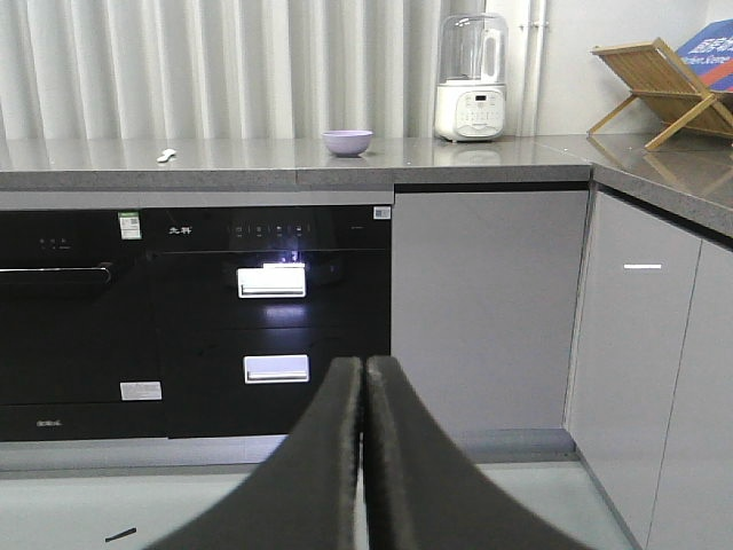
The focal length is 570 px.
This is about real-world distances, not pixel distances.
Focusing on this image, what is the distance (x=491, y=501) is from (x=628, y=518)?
1337 millimetres

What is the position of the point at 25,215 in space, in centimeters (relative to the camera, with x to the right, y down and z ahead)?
(-77.0, -9.4, 130.3)

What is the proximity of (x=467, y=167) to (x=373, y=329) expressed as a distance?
18.04 inches

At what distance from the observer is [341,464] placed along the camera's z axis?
77 mm

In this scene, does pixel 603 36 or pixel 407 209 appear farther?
pixel 603 36

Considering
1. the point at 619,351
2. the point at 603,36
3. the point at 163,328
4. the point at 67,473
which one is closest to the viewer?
the point at 619,351

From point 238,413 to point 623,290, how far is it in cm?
97.6

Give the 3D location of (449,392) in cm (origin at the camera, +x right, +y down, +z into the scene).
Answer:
(21.8, 35.4, 149.1)

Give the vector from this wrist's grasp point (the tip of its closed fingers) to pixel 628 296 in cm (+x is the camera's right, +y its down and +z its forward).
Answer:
(53.2, 4.9, 104.5)

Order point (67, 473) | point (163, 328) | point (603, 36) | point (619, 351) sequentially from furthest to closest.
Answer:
point (603, 36) > point (67, 473) > point (163, 328) > point (619, 351)

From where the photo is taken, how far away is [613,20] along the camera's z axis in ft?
5.868

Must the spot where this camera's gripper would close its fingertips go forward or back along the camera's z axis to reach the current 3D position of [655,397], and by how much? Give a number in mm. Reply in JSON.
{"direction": "forward", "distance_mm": 947}

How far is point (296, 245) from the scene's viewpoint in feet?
4.424

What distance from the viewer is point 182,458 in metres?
1.529

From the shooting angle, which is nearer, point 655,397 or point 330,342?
point 655,397

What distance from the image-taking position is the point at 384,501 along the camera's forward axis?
7.5cm

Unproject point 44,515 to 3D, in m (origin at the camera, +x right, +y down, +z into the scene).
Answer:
(-0.780, 0.626, 1.393)

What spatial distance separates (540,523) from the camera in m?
0.065

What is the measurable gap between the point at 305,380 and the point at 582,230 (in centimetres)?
77.7

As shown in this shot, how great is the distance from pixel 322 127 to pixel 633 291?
1.112 metres

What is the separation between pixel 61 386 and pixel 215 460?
1.420 ft

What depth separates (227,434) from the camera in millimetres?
1510

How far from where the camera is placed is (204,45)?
1784mm

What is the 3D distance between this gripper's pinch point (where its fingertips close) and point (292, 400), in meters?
1.418

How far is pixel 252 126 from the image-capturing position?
187.9 centimetres

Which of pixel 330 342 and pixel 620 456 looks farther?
pixel 330 342

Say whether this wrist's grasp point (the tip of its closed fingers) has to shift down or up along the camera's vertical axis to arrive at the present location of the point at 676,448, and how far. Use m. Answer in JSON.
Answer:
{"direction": "down", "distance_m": 0.302}
